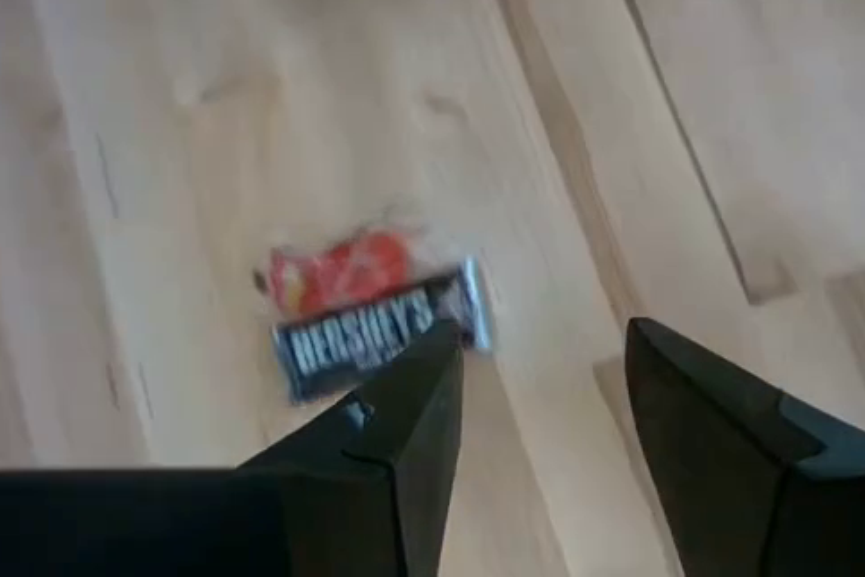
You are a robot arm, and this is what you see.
| fingertips to the red sweet | 11.3 centimetres |
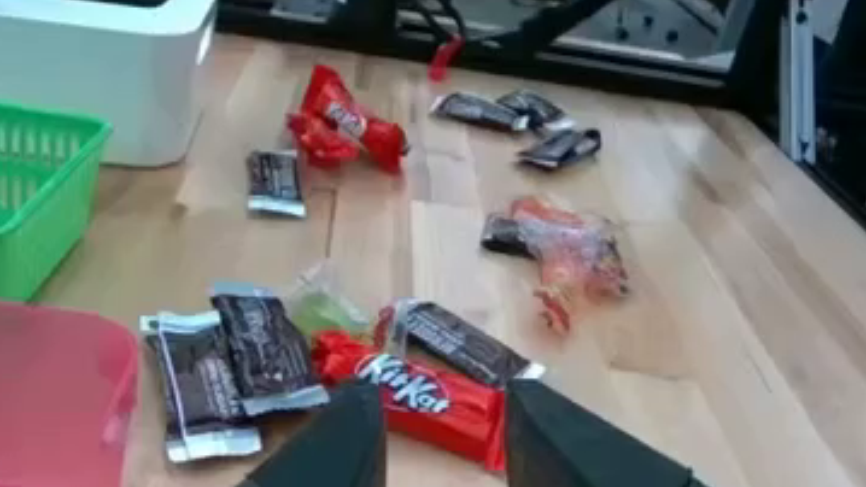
| fingertips to the red KitKat located at (416, 389) | 18.9 centimetres |
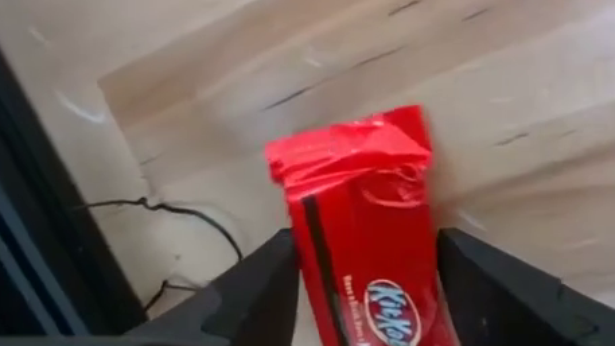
| fingertips to the red KitKat bar located at (362, 248) | 2.2 centimetres |
